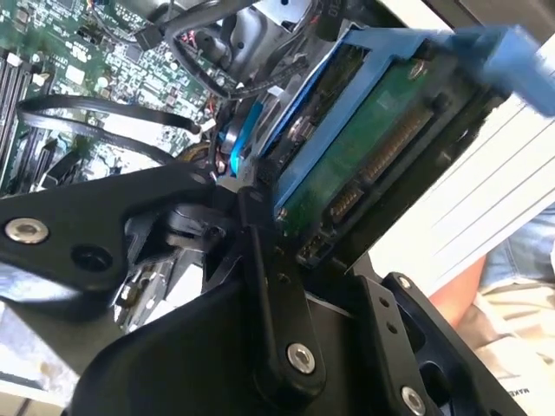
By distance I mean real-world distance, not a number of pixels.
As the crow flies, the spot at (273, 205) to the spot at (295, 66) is 11.6 cm.
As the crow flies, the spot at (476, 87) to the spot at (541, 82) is 1.2 cm.
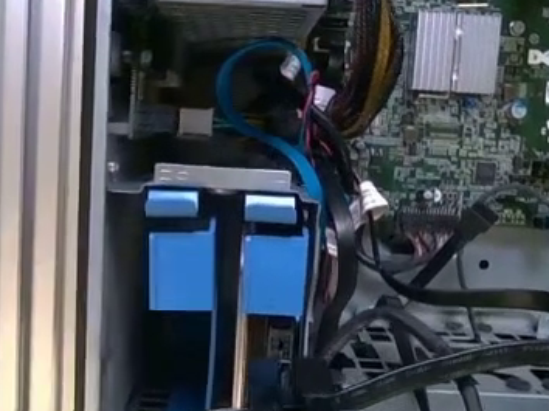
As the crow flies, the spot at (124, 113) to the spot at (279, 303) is 8.2 cm.
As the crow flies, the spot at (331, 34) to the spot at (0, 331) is 25.2 cm.
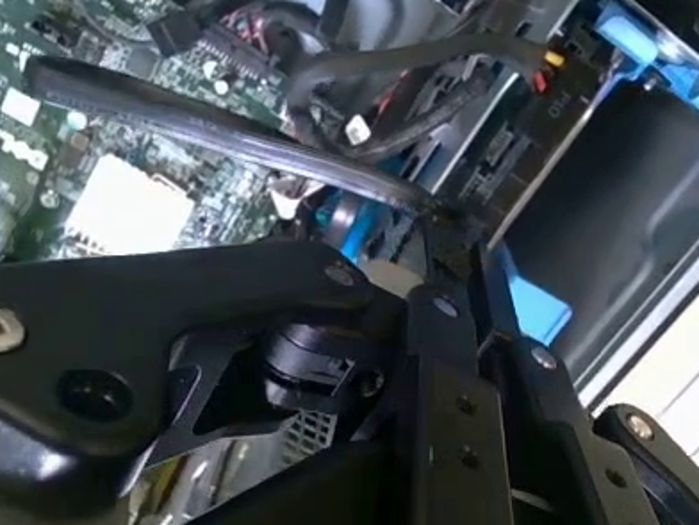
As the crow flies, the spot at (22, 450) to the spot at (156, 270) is 3.2 cm.
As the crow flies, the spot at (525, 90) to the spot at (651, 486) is 11.5 cm.
